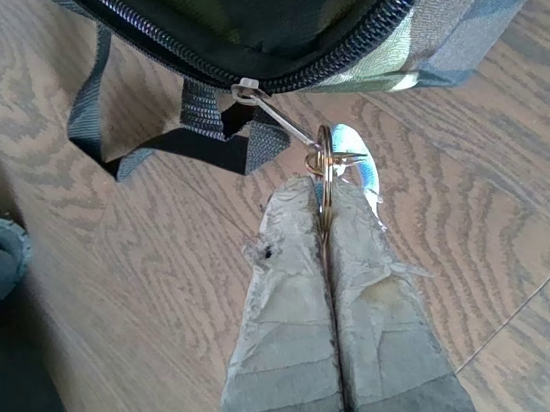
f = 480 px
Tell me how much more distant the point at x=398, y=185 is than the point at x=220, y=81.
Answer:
About 148 millimeters.
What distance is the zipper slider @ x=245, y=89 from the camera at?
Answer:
About 136 millimeters.
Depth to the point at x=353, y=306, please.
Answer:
About 84 millimeters.
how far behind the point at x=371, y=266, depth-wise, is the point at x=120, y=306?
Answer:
About 352 millimeters.
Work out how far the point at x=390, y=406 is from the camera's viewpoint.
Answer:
About 69 millimeters.
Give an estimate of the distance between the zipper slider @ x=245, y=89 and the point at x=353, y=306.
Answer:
About 76 millimeters.
